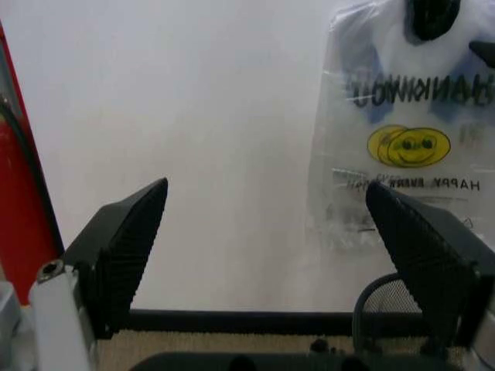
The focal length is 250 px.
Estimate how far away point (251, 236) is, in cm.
57.2
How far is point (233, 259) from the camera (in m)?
0.592
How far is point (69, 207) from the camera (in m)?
0.585
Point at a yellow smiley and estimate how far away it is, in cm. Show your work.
Location: (396, 146)
Edges: (368, 143), (449, 150)
Size in pixels = sqrt((449 - 368)**2 + (150 - 143)**2) = 81 px
True size ~ 15.6 cm
Depth = focal length * true size / size in pixels = 250 * 15.6 / 81 = 48.1 cm
